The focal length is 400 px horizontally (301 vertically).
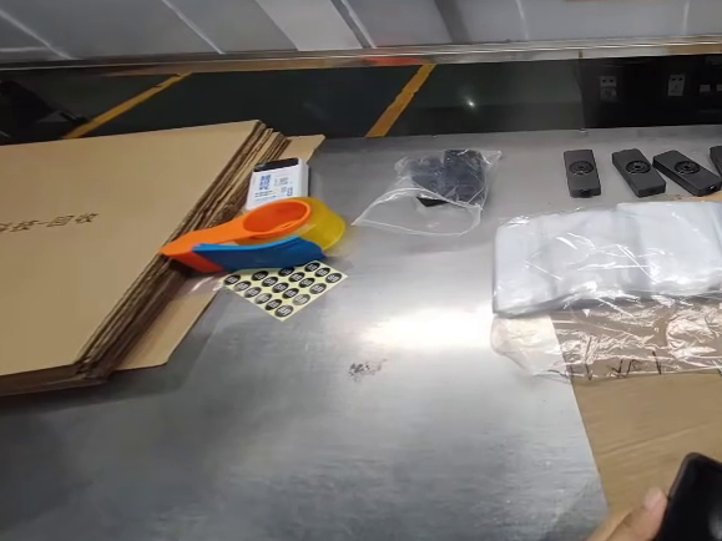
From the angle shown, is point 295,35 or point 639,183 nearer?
point 639,183

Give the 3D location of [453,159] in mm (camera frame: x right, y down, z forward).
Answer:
(107, -213, 602)

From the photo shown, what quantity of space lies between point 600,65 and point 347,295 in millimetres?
758

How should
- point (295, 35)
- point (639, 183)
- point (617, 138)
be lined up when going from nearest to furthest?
point (639, 183), point (617, 138), point (295, 35)

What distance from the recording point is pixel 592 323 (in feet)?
1.28

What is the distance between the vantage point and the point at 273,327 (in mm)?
605

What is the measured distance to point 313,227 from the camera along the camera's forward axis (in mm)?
640

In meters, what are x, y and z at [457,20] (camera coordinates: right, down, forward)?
(0.093, -0.438, 0.513)

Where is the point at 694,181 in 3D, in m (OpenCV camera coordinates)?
(0.409, -0.155, 0.414)

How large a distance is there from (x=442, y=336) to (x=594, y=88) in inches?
30.08

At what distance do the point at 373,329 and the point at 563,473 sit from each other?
0.28 m

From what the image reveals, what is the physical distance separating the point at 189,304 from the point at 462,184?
378 millimetres

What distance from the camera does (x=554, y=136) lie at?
60.1 centimetres

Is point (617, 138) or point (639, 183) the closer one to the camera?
point (639, 183)

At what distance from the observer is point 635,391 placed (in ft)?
1.10

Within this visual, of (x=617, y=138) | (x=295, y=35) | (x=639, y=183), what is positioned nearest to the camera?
(x=639, y=183)

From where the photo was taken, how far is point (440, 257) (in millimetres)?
558

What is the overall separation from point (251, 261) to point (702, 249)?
1.875ft

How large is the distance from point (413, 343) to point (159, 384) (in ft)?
0.89

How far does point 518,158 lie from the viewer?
0.60 meters

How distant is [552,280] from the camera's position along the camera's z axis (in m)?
0.42

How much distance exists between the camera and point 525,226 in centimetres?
49.5
